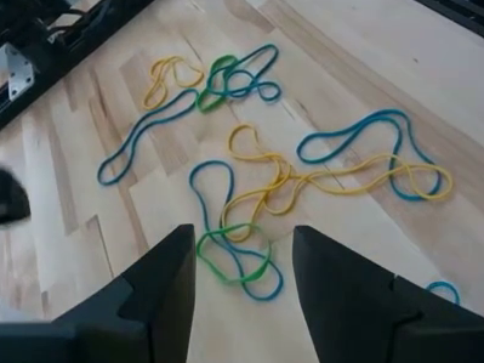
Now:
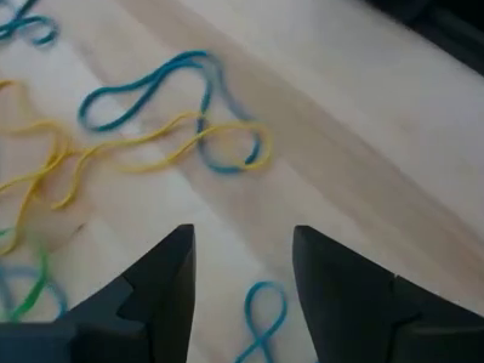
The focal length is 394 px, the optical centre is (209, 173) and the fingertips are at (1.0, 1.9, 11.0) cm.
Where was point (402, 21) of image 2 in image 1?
out of view
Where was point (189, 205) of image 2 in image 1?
[380, 221]
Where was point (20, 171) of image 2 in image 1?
[252, 187]
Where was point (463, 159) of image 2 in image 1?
out of view
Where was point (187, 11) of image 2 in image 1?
[384, 79]
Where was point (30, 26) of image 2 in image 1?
[262, 88]
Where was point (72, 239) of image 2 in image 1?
[289, 236]
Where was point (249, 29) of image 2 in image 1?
[436, 96]
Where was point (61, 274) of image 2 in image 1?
[280, 258]
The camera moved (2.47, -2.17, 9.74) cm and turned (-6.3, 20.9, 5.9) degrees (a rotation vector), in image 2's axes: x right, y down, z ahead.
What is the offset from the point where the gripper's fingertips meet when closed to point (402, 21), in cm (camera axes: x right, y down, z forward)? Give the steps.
Same point in image 1: out of view, so can't triangulate
Estimated depth ≈ 20.6 cm
Right of the camera ≈ 10.2 cm
Down from the camera ≈ -8.1 cm
Offset = (right, down, depth) - fingertips = (10.2, -8.1, 20.6) - (1.0, 1.9, 11.0) = (9.2, -10.0, 9.6) cm
Between the fingers? no
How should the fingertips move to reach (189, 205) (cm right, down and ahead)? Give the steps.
Same point in image 1: (380, 221)
Lens distortion: small
With the camera's turn undone = (380, 221) rotated by (6.3, -20.9, -5.9) degrees = (228, 166)
Parallax in x = 228 - 189 = 39 px
Pixels from centre = 228 - 209 = 19 px
Depth = (focal length × move right - pixels from centre × move ahead) / parallax = (394 × 2.47 - 19 × 9.74) / 39 = (973.18 - 185.06) / 39 = 788.12 / 39 = 20.2 cm
Right of the camera = (x - centre x) × depth / focal length = (189 - 209) × 20.2 / 394 = -1.0 cm
Down from the camera = (y - centre y) × depth / focal length = (205 - 173) × 20.2 / 394 = 1.6 cm
Offset = (right, down, depth) - fingertips = (-1.0, 1.6, 20.2) - (1.0, 1.9, 11.0) = (-2.0, -0.3, 9.2) cm
Between the fingers? no
